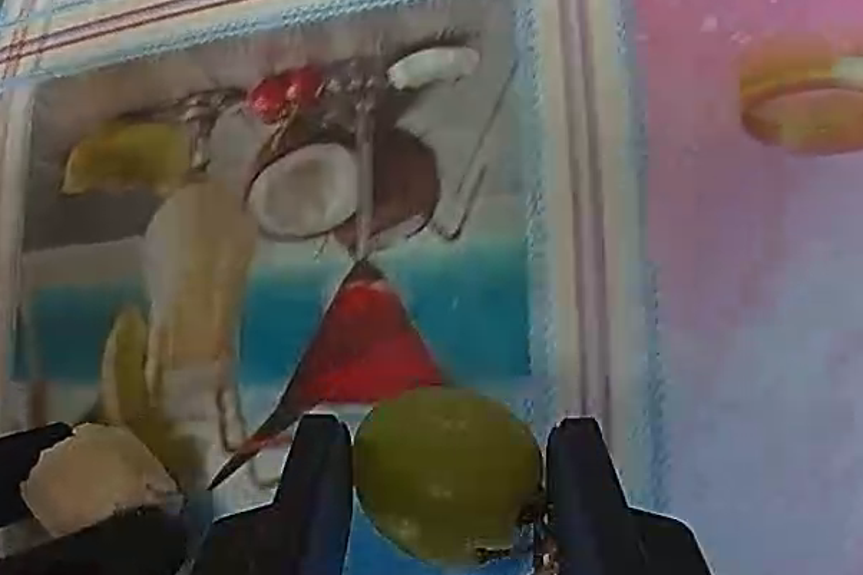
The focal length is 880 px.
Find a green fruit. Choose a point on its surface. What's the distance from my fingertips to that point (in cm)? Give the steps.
Where the fingertips would meet: at (449, 458), depth ≈ 12.9 cm
Green fruit: at (446, 468), depth ≈ 11.5 cm
Forward = object depth − fingertip depth = 11.5 − 12.9 = -1.4 cm
Right of the fingertips ≈ 0.0 cm
Down from the fingertips ≈ -0.3 cm
Distance = √(forward² + right² + down²) = √((-1.4)² + 0.0² + (-0.3)²) = 1.4 cm
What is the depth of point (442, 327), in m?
0.16
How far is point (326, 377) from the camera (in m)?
0.16
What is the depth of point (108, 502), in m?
0.14
